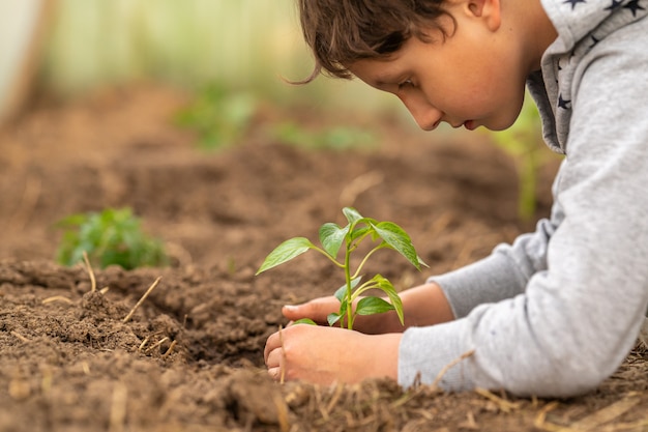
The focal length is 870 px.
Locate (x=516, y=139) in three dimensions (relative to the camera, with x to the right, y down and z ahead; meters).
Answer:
(0.93, -0.37, 4.20)

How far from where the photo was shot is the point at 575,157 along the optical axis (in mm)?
1656

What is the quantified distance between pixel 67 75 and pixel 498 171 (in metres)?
3.87

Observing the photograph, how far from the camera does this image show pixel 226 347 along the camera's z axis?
2281 mm

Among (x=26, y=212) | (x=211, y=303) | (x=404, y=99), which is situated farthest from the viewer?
(x=26, y=212)

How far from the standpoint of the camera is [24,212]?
14.4ft

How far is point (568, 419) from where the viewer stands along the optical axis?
1.66 m

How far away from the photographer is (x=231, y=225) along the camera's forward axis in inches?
163

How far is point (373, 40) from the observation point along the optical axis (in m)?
1.85

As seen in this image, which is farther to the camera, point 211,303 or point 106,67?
point 106,67

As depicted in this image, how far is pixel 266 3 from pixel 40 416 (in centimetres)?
584

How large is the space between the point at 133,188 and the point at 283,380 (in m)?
2.86

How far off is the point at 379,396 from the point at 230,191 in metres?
2.91

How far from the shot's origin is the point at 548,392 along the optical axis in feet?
5.45

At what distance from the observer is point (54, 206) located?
4.41 metres

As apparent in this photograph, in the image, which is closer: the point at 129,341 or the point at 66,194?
the point at 129,341

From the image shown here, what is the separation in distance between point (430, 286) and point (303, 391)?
0.64 m

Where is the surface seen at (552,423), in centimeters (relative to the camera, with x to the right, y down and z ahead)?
(43, 39, 162)

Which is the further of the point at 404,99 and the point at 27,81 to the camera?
the point at 27,81

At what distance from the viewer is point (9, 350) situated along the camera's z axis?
6.11 ft

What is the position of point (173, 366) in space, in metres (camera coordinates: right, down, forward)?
(-0.34, 0.34, 1.94)

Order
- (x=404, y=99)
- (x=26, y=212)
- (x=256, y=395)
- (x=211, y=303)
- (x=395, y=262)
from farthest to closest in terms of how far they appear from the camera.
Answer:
(x=26, y=212)
(x=395, y=262)
(x=211, y=303)
(x=404, y=99)
(x=256, y=395)

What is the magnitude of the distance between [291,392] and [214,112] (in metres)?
4.38
